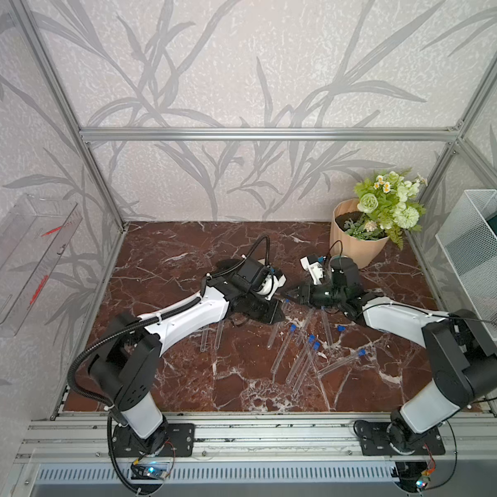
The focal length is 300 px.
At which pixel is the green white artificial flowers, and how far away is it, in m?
(383, 215), 0.882 m
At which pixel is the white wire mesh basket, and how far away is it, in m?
(467, 237), 1.045 m
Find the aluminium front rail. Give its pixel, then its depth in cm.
(301, 438), 76.6 cm
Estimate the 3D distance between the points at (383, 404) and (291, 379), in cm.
24.8
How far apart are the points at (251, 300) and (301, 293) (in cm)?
16.1
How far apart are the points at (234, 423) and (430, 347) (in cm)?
53.4
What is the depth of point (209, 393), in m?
0.82
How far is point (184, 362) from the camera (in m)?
0.88
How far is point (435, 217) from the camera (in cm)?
114.2
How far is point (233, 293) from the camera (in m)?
0.63
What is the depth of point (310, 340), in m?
0.91
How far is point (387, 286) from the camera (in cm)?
104.5
